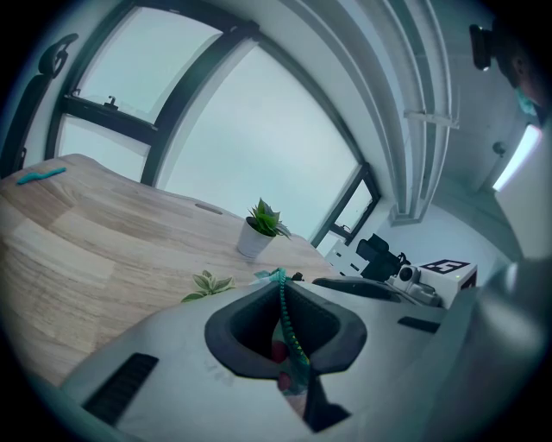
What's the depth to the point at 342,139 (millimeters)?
Approximately 1097mm.
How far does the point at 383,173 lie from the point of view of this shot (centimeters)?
Its depth is about 125.9cm.
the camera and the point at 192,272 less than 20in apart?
Yes
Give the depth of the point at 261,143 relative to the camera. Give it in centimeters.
83.1cm, roughly.
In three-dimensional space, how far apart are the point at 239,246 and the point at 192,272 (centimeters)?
Close to 16.9cm.
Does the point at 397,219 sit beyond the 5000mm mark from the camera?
No
